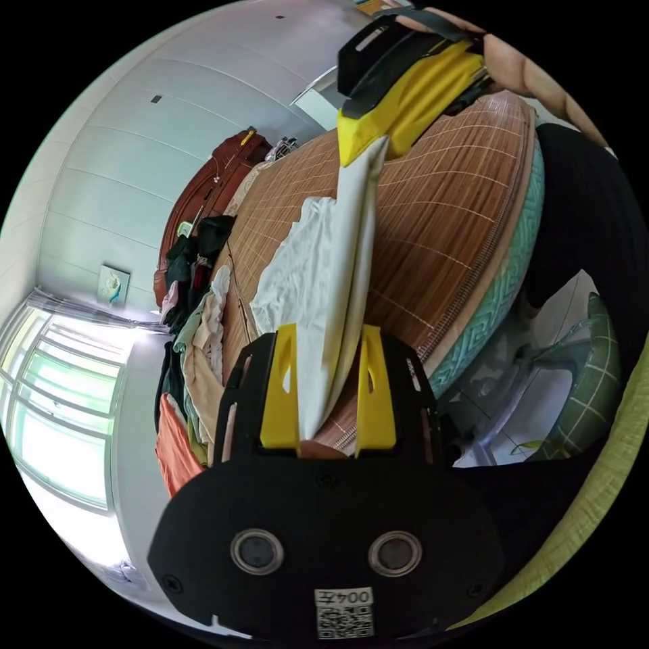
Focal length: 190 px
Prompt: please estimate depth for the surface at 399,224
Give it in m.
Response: 0.247

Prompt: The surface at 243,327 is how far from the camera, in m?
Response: 0.643

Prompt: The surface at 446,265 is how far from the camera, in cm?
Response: 18.6

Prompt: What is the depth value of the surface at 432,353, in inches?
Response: 7.6

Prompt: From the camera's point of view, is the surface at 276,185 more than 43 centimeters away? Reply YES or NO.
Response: YES

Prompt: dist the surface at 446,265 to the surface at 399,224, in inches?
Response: 4.2

